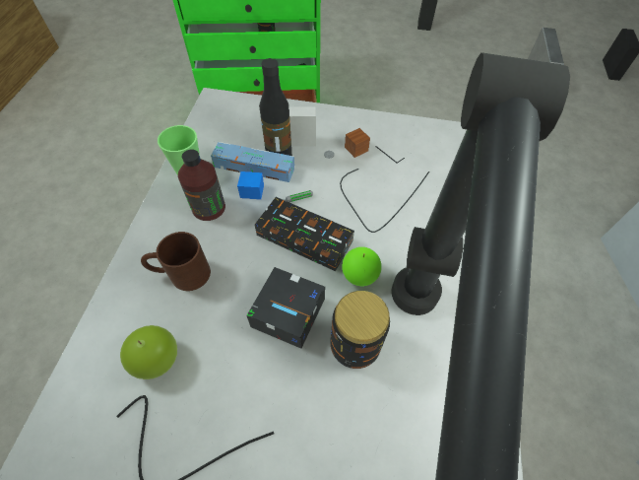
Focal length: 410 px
Measured from the camera, the mug at pixel <179, 254> is 0.773 m away.
Looking at the block at pixel <356, 142> and the jar at pixel <358, 328>, the one further back is the block.
From the camera's viewpoint, the closer of pixel <295, 133> and pixel <84, 423> is pixel <84, 423>.
The additional distance from the camera to pixel <546, 319>, beyond pixel <271, 333>, is 0.880 m.
From the lens, pixel <181, 122> is about 2.187 m away.
How much farther pixel <297, 94> is than pixel <380, 309> from the camera: 1.488 m.
